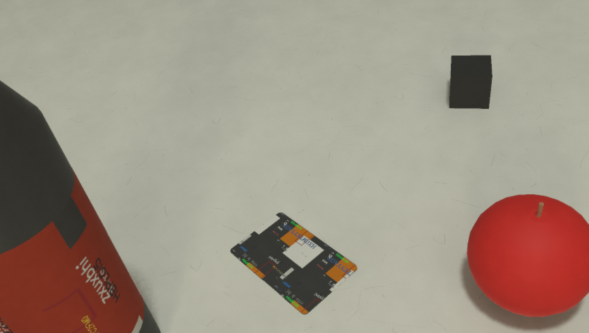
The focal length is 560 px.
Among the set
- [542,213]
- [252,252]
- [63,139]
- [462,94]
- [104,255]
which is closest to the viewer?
[104,255]

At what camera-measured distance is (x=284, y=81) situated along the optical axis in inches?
23.62

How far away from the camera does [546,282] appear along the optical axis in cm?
31.4

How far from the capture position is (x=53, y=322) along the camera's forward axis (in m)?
0.288

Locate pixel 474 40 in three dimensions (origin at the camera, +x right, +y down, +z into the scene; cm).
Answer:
(19.4, -13.6, 60.7)

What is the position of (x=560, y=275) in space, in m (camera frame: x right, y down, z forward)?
(0.148, 0.060, 0.312)

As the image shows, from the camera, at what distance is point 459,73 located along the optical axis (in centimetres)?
50.4

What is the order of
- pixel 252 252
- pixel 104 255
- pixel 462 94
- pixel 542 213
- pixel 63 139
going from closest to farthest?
1. pixel 104 255
2. pixel 542 213
3. pixel 252 252
4. pixel 462 94
5. pixel 63 139

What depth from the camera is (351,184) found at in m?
0.468

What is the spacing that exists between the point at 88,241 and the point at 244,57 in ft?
1.313

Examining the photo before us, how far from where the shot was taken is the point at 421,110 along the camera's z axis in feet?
1.735

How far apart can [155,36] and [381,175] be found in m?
0.396

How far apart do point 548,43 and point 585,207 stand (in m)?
0.235

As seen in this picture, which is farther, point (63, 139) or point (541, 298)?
point (63, 139)

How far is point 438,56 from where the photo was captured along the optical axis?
0.594 m

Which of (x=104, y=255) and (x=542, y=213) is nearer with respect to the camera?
(x=104, y=255)

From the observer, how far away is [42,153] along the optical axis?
25.3cm

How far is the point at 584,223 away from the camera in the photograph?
329 mm

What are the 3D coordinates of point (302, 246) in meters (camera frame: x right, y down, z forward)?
(0.006, 0.061, 0.425)

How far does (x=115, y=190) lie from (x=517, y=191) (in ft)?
1.118

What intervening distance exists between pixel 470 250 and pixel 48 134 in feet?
0.818

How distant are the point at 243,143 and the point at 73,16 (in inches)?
16.92
